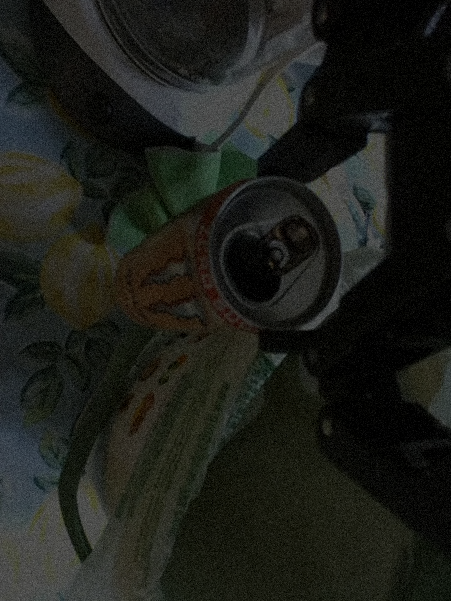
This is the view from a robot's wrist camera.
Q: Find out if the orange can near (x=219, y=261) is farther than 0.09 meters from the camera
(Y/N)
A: Y
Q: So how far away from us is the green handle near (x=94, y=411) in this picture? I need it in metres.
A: 0.322 meters
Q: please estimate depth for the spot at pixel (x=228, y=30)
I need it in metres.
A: 0.382 meters
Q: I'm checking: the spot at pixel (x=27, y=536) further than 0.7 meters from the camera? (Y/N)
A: N
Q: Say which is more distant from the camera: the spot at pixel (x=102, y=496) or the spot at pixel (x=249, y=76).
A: The spot at pixel (x=249, y=76)
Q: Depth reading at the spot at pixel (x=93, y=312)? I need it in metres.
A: 0.403 meters
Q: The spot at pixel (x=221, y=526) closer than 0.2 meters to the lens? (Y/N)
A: N
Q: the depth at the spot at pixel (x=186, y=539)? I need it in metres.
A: 0.351 meters
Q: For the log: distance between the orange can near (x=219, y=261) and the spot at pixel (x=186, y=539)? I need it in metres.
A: 0.282 meters
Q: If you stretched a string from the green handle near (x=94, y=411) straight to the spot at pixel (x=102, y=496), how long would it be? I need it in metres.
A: 0.058 meters
